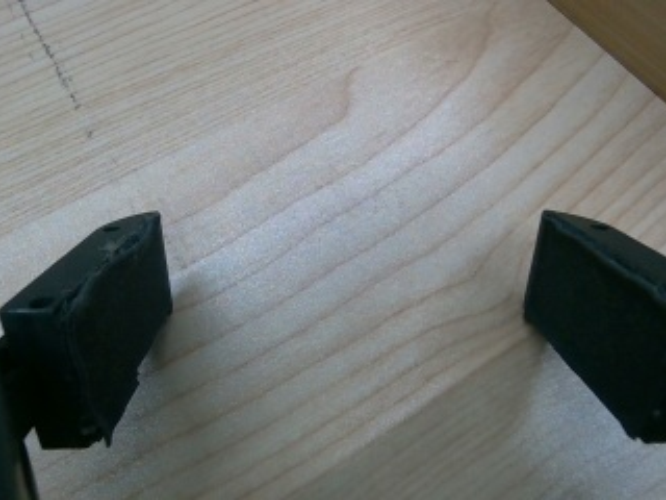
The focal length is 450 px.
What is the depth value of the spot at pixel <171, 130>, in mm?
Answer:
118
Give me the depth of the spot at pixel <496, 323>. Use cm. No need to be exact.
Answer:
10
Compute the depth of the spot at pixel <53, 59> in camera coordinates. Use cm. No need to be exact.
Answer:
13
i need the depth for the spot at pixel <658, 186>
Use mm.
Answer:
117
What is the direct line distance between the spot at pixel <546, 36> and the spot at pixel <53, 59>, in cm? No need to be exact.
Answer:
15
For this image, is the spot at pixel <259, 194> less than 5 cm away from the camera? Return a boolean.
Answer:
False
